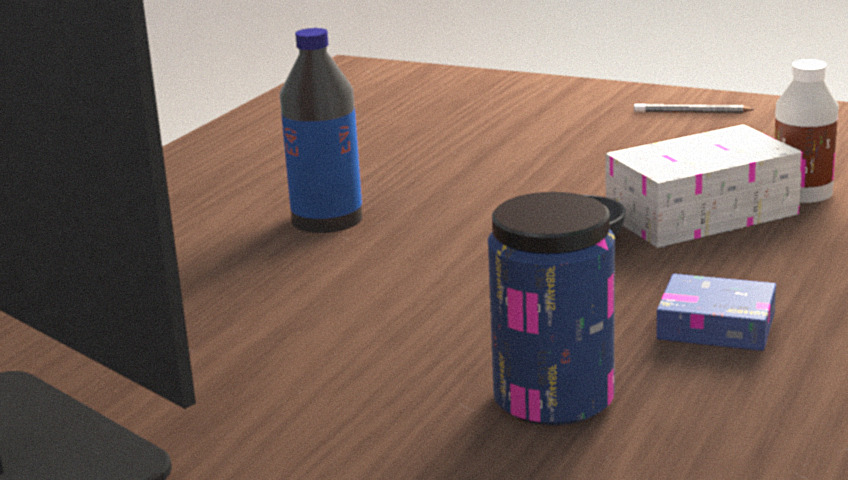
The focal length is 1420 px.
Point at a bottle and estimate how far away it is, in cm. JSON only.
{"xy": [320, 139], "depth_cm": 130.9}
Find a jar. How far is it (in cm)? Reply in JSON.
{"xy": [552, 307], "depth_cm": 95.7}
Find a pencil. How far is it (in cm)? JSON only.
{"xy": [691, 108], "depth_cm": 161.2}
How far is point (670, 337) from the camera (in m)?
1.105
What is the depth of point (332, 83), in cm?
130.2
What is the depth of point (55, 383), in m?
1.096
